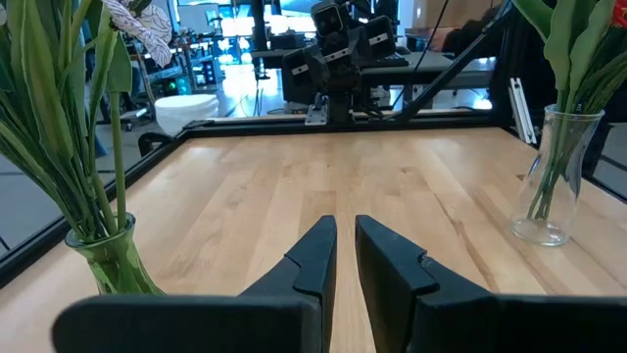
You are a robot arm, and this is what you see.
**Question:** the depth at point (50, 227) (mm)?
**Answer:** 398 mm

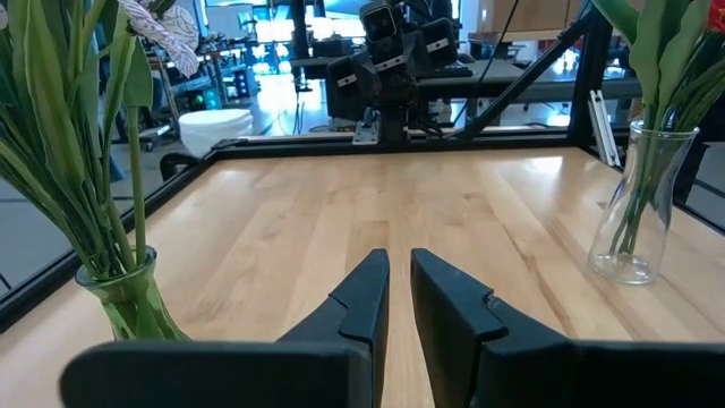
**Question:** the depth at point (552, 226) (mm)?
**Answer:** 451 mm

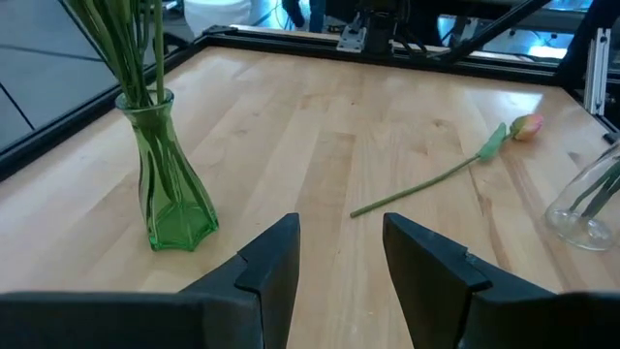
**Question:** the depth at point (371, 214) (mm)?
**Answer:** 310 mm

